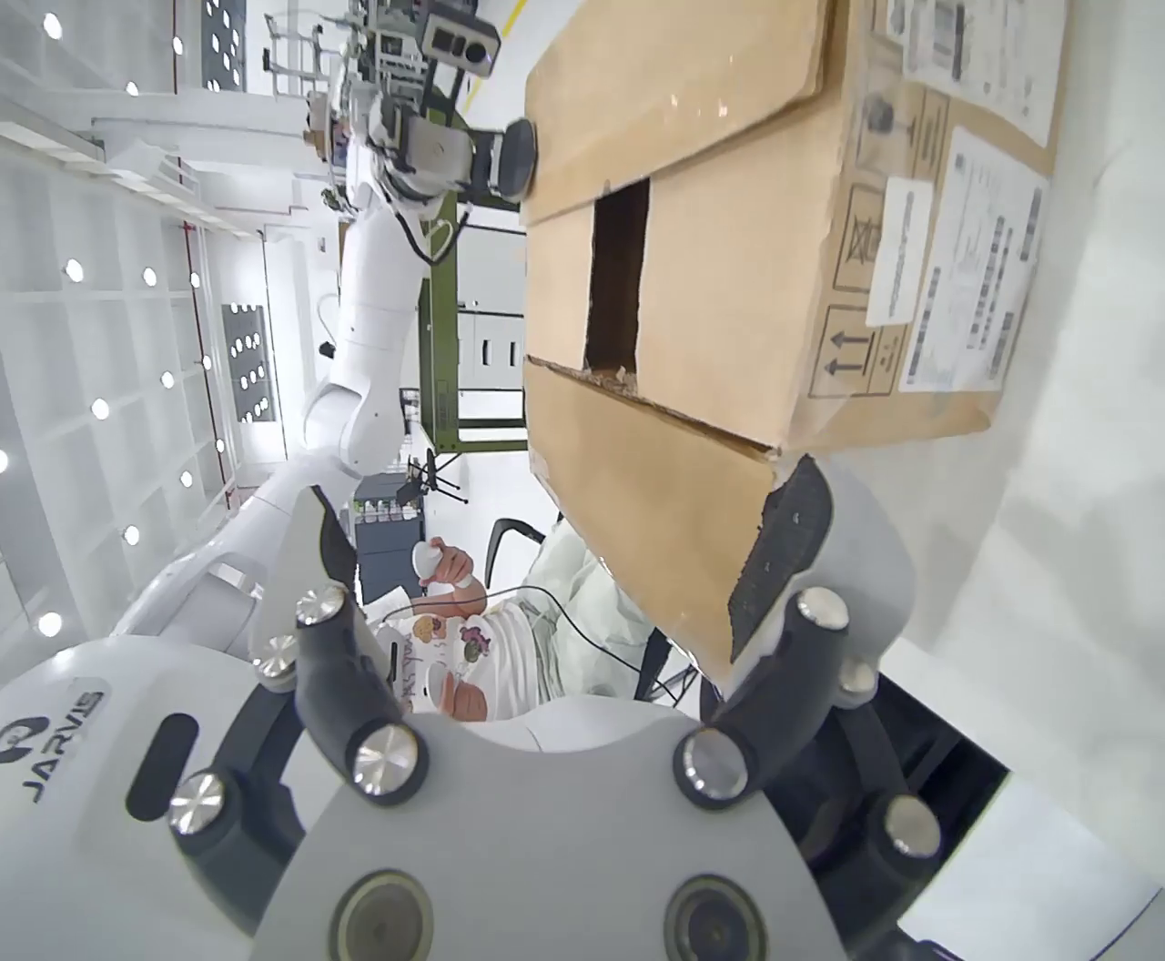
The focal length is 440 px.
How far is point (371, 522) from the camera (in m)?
6.032
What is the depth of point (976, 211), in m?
0.165
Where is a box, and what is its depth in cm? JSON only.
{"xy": [783, 215], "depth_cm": 14.8}
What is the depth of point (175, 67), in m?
4.482
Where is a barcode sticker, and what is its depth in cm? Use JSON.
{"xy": [977, 275], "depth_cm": 17.8}
